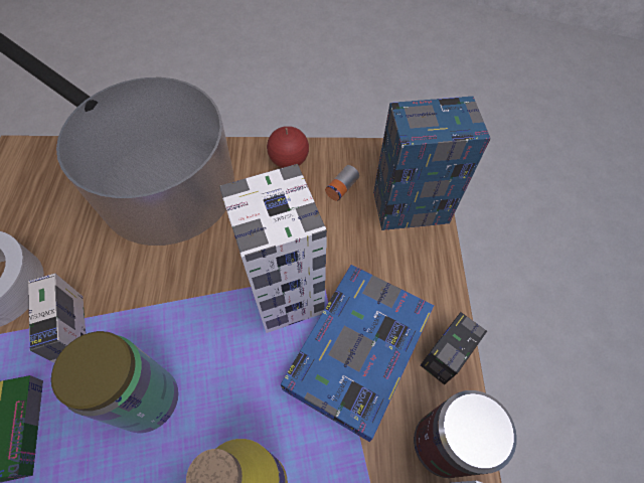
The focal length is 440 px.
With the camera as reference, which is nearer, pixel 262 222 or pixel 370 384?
pixel 262 222

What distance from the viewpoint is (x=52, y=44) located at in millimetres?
2211

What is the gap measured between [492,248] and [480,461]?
1.392 meters

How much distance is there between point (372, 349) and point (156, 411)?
234 millimetres

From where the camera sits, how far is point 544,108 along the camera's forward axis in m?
2.014

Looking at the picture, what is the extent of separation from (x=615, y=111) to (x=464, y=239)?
1046 mm

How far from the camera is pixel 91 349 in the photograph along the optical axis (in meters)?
0.380

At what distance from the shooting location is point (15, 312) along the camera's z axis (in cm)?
53.9

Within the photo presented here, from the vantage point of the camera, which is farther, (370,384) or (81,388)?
(370,384)

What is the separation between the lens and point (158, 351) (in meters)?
0.526

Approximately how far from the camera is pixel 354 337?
0.501m

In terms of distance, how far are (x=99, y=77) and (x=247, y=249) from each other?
2139 millimetres

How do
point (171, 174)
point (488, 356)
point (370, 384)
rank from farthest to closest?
point (488, 356)
point (171, 174)
point (370, 384)

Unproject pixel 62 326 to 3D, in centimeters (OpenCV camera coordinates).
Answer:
(-28.2, 9.2, 48.1)

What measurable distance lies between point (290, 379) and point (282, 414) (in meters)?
0.046

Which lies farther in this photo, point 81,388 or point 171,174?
point 171,174

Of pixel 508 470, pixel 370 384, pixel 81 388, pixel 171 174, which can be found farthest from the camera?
pixel 508 470

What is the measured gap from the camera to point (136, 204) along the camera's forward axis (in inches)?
20.08

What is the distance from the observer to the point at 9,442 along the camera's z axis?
45.0 centimetres

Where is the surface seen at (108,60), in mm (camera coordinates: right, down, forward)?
(-1042, -880, 2154)

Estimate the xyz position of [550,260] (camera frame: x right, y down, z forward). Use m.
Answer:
(0.842, 0.068, 1.626)

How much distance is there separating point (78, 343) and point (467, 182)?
1.464ft

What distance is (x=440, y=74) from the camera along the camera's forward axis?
2.119 metres
